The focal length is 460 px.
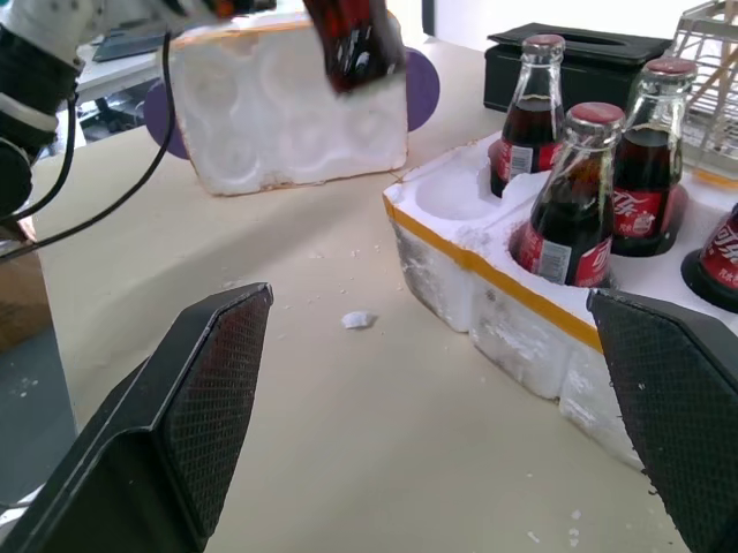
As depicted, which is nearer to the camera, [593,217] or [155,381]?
[155,381]

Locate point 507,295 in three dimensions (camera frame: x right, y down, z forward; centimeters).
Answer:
(8.5, 1.2, 26.9)

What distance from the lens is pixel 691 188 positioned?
308 millimetres

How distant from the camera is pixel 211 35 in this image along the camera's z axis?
0.440 metres

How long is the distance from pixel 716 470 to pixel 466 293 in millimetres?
244

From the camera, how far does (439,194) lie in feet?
1.201

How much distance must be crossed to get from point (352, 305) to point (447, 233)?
0.444ft

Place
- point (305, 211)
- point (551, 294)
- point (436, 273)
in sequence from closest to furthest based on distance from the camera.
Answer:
point (551, 294) → point (436, 273) → point (305, 211)

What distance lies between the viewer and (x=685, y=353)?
0.070 meters

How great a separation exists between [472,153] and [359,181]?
0.212 meters

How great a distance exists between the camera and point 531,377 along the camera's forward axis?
0.294 metres

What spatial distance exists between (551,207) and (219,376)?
0.231 metres

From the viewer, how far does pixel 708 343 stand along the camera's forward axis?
67 millimetres

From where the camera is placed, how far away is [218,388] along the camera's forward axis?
7.0 cm

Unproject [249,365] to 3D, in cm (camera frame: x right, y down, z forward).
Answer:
(-2.2, 1.7, 8.6)

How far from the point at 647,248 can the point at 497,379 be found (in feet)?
0.439

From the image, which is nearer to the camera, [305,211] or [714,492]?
[714,492]

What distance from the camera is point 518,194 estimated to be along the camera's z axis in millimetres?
334

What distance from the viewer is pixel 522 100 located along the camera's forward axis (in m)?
0.341

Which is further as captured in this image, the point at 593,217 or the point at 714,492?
the point at 593,217

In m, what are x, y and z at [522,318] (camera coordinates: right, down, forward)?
(0.094, 0.025, 0.269)

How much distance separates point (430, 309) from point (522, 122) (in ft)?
0.526

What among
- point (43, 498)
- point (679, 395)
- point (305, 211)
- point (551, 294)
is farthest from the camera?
point (305, 211)
